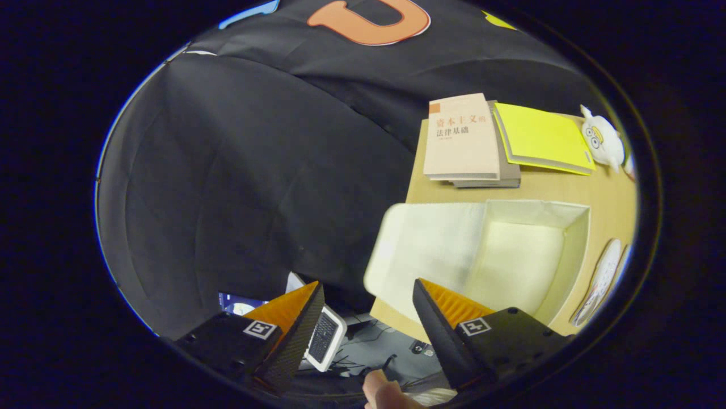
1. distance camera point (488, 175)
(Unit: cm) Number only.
30.0
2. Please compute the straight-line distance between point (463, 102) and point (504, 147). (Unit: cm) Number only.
19.4
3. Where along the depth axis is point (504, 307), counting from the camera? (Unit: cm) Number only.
24.6
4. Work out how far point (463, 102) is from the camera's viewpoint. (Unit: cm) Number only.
36.0
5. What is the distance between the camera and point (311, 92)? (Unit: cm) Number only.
52.5
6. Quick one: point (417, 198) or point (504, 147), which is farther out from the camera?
point (417, 198)
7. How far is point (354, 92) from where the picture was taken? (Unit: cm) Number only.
54.8
